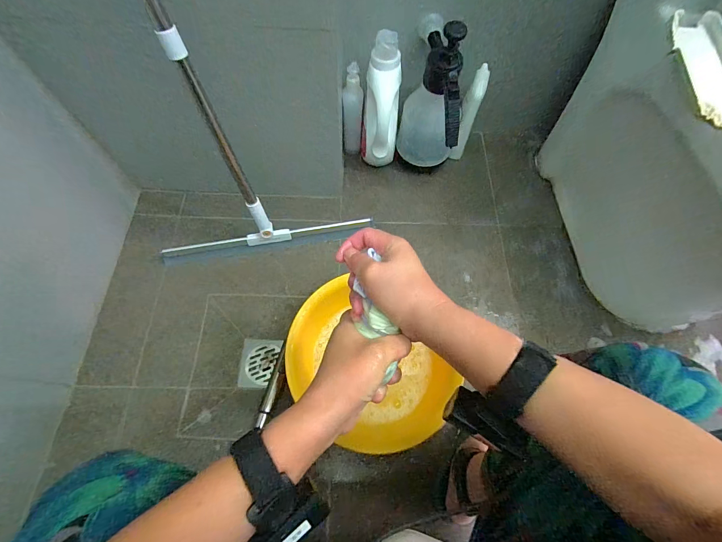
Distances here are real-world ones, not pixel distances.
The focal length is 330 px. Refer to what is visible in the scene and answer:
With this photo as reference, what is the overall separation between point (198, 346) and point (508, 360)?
0.641 meters

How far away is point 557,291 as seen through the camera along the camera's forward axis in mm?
756

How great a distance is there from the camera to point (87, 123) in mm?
660

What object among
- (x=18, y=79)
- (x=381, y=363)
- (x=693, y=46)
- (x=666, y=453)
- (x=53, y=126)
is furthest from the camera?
(x=53, y=126)

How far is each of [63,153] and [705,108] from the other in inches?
40.21

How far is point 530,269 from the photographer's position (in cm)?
79.2

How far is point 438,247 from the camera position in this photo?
0.782 m

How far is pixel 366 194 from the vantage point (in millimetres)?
862

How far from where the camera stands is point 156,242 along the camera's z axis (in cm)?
77.1

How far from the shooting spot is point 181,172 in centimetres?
82.4

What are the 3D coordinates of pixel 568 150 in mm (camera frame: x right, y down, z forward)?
(501, -290, 793)

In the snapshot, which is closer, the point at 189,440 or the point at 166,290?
the point at 189,440

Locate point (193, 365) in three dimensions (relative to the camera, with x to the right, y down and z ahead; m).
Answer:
(-0.344, 0.195, 0.678)

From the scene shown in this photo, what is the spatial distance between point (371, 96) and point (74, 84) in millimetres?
573

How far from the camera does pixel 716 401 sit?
9.80 inches

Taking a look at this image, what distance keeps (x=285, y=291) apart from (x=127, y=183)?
46.1 cm

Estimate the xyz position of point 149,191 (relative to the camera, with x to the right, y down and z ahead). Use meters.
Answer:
(-0.532, -0.201, 0.828)

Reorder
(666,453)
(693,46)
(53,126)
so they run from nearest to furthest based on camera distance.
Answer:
(666,453), (693,46), (53,126)

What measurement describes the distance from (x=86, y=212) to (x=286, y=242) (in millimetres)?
418

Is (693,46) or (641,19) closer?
(693,46)

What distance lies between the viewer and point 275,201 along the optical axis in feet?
2.753

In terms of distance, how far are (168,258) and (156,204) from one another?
0.570 ft

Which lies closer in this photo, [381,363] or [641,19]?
[381,363]
